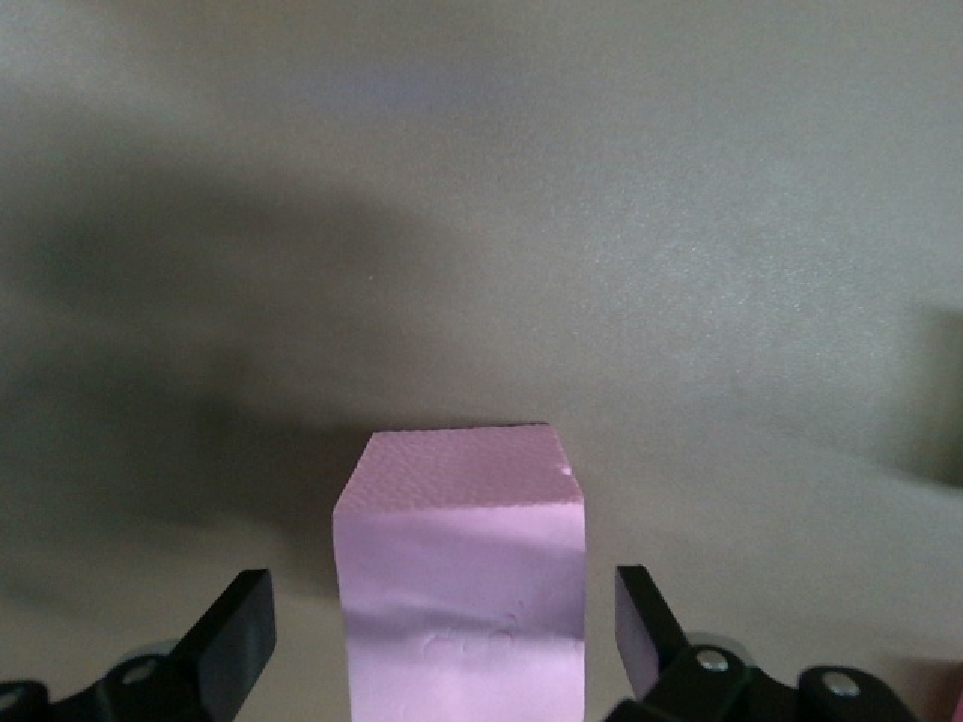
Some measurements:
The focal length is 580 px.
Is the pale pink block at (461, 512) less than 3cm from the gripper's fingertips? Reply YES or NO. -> NO.
